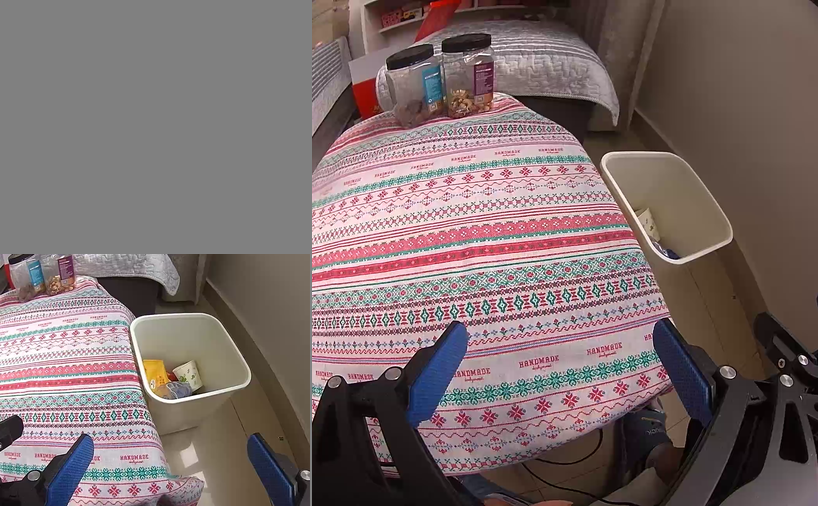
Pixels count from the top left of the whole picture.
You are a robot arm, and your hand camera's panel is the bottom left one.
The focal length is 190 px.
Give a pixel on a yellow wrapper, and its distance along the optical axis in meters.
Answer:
(155, 373), 0.498 meters

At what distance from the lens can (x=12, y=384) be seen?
1.013 feet

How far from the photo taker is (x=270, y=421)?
1.947ft

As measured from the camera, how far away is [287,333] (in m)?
0.52

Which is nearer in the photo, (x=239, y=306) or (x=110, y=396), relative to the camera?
(x=110, y=396)

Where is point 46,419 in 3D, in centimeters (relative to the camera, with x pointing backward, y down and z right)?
(-28.0, 6.5, -18.7)

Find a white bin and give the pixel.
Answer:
(233,354)

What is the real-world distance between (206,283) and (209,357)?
2.121 feet

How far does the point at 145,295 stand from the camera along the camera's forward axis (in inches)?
25.62

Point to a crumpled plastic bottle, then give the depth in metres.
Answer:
(175,390), 0.449 metres

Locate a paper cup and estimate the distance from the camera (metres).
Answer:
(189, 373), 0.533 metres

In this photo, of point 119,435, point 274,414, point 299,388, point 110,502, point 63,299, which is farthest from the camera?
point 274,414

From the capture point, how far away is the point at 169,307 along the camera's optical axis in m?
0.89

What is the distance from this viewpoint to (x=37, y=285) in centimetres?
44.0

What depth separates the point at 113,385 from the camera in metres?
0.32

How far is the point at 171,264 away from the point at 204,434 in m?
0.57

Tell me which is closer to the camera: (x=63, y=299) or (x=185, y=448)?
(x=63, y=299)

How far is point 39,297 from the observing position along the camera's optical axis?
1.514ft

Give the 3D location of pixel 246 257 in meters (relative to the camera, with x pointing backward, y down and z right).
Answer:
(-0.598, -0.515, 0.364)

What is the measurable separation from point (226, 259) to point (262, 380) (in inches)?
23.12

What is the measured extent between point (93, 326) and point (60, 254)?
0.25m
